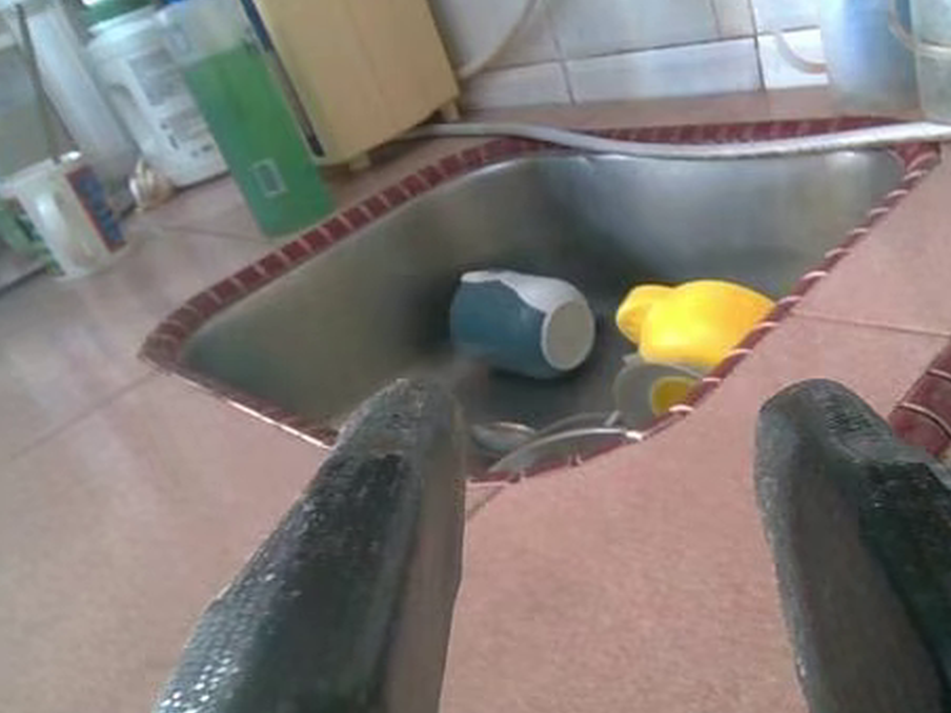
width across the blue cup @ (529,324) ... 0.071 metres
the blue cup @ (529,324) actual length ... 0.113 metres
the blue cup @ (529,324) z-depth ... 0.619 metres
